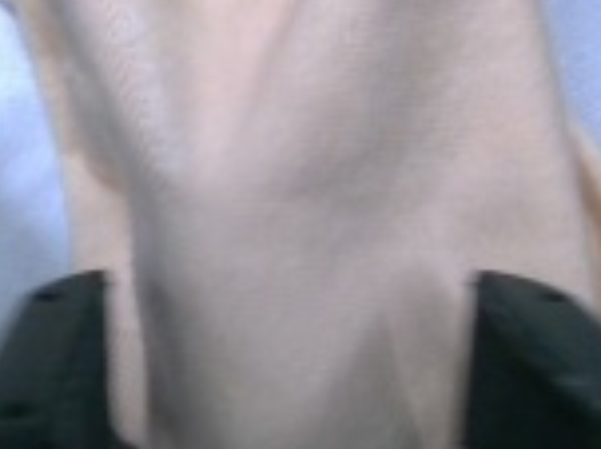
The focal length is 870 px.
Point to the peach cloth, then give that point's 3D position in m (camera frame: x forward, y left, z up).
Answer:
(308, 109), at (0.093, -0.001, 0.012)

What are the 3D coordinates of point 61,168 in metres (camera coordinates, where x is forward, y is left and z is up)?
(0.144, 0.040, 0.009)

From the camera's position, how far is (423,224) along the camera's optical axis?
0.324ft

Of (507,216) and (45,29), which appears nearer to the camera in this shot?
(507,216)

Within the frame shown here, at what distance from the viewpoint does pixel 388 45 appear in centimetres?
9.5

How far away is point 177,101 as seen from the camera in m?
0.093

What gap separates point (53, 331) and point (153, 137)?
23 mm

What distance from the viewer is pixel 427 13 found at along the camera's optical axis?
9.6cm

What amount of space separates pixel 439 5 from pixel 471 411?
0.044m

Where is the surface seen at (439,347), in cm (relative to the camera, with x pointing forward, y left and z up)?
(9.9, -1.6, -1.4)

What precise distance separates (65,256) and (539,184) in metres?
0.081

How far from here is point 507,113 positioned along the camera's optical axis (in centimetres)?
9.9

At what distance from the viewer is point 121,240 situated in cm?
14.1

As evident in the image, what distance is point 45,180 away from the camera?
14.4 centimetres

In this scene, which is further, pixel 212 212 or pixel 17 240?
pixel 17 240

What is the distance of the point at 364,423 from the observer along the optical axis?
96 mm

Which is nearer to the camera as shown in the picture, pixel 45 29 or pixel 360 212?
pixel 360 212

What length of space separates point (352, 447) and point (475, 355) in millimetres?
17
